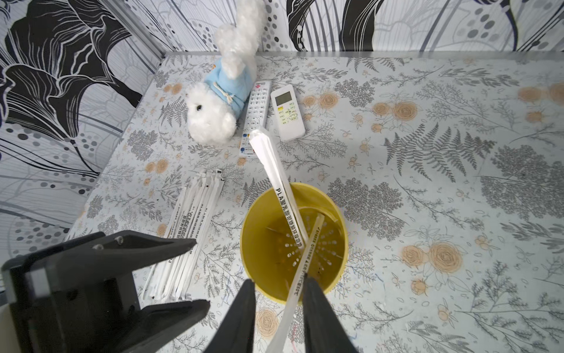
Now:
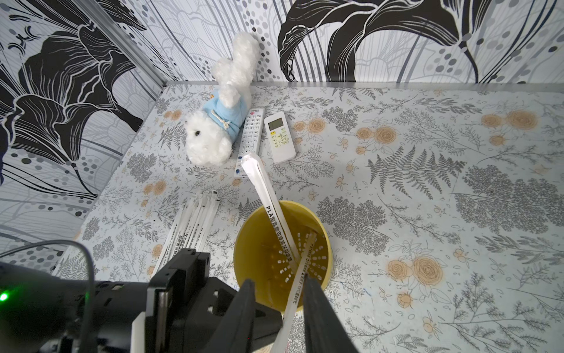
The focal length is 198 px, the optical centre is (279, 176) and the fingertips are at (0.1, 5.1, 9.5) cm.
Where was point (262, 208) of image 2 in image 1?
[271, 189]
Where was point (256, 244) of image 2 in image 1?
[263, 227]
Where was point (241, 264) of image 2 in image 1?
[247, 247]
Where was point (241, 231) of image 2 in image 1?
[248, 213]
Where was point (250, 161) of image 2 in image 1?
[259, 137]
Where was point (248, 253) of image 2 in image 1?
[254, 236]
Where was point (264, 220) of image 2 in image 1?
[272, 202]
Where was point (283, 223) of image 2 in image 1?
[294, 205]
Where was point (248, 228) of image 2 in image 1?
[255, 210]
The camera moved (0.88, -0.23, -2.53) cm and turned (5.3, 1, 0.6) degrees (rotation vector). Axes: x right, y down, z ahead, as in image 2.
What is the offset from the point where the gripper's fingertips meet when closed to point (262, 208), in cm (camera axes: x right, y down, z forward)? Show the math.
In image 1: (271, 189)
Lens distortion: small
Without the rotation = (271, 189) rotated by (-5.3, -1, -0.6) degrees = (268, 208)
Disparity in x = 268 - 262 = 6 px, too small to triangulate
Depth ~ 25.1 cm
Right of the camera ~ -2.1 cm
Down from the camera ~ 3.8 cm
From the fingertips = (right, down, depth) - fingertips = (-2.1, 3.8, 25.1) - (0.1, 5.1, 9.5) = (-2.2, -1.3, 15.6) cm
Would closing now pinch that exact spot? no
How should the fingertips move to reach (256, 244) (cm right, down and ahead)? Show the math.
In image 1: (263, 227)
Lens distortion: small
Without the rotation = (263, 227) rotated by (-5.3, -1, -0.6) degrees = (260, 247)
Disparity in x = 260 - 256 = 4 px, too small to triangulate
Depth ~ 27.8 cm
Right of the camera ~ -3.2 cm
Down from the camera ~ 8.9 cm
From the fingertips = (right, down, depth) - fingertips = (-3.2, 8.9, 27.8) - (0.1, 5.1, 9.5) = (-3.3, 3.8, 18.3) cm
Would closing now pinch that exact spot? no
